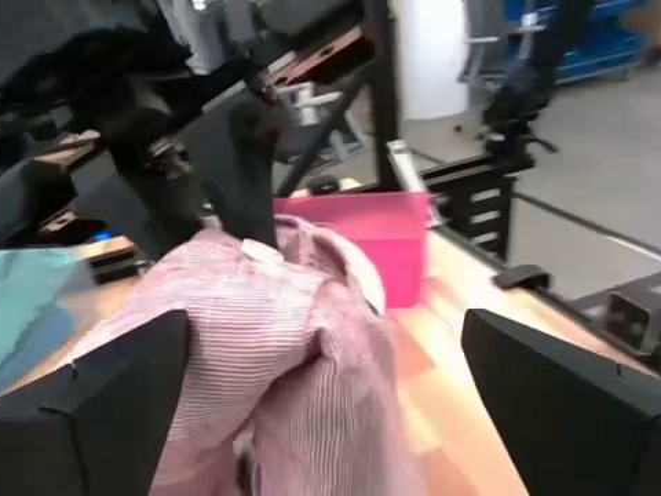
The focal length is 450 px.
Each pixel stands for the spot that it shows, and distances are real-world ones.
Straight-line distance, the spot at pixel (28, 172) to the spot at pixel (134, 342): 14.5 cm.
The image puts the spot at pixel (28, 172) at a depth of 18.0 cm.
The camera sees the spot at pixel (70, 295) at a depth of 51.7 cm.
